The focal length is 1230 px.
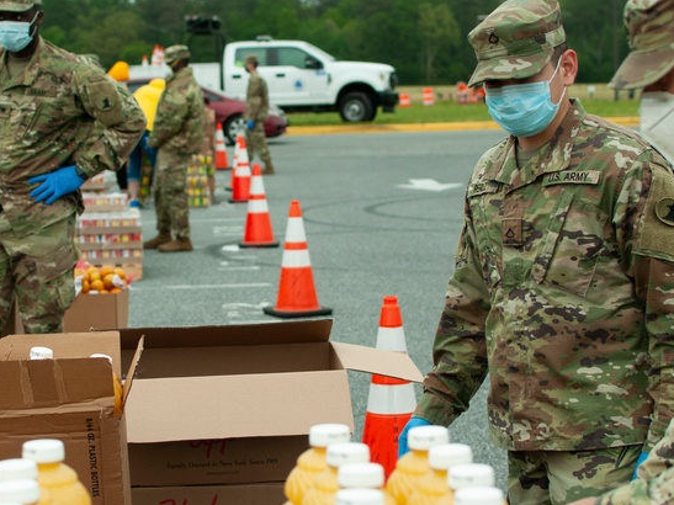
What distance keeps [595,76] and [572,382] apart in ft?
221

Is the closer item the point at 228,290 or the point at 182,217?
the point at 228,290

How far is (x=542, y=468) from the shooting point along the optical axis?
12.1ft

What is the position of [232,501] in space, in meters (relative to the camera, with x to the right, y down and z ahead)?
(-0.33, 0.78, 3.85)

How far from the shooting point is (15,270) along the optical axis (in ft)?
20.2

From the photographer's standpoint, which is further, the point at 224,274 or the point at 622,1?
the point at 622,1

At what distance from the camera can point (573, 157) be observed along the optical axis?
3606mm

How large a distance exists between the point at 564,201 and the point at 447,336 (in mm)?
610

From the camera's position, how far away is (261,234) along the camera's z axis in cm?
1378

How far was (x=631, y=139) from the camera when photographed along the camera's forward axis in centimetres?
364

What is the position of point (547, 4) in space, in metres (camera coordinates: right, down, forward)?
(0.64, -0.76, 3.77)

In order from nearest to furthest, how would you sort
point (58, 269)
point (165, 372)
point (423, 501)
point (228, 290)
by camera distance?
point (423, 501) < point (165, 372) < point (58, 269) < point (228, 290)

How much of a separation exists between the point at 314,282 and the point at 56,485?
29.7 ft

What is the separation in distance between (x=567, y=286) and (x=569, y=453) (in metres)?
0.48

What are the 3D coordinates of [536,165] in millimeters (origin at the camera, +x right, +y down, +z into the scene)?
(586, -256, 3658)

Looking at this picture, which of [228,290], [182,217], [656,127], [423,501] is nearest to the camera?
[423,501]

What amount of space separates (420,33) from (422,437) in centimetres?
6890

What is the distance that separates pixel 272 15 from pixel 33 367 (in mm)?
71326

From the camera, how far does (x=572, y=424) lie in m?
3.54

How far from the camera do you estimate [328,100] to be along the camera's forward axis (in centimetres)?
3413

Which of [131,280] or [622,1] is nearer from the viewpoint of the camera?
[131,280]

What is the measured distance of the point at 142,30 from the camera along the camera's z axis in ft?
218

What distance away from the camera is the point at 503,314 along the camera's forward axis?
12.1 ft
